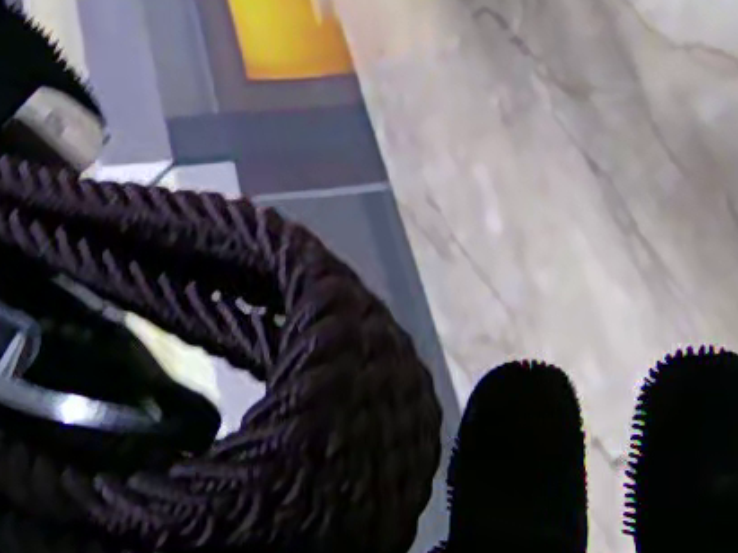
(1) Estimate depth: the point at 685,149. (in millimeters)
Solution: approx. 266 mm
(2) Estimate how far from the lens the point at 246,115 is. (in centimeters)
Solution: approx. 53.1 cm
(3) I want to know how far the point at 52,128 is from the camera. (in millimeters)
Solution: approx. 157 mm
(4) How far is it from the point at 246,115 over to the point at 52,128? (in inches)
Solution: approx. 14.9 in
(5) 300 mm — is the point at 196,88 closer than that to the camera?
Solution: no
